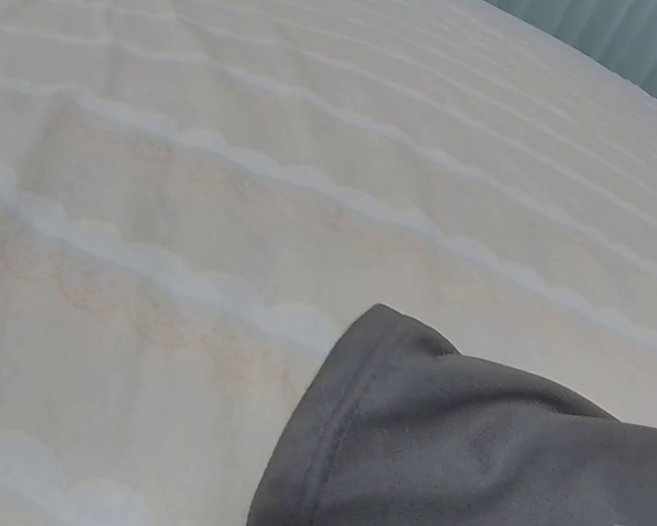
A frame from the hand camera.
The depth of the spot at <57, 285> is 13.0 cm.
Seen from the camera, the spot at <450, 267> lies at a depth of 17.4 cm.
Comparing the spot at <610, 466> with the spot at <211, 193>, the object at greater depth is the spot at <211, 193>.
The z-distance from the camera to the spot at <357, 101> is 26.7 cm.
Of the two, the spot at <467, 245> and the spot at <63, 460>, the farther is the spot at <467, 245>.
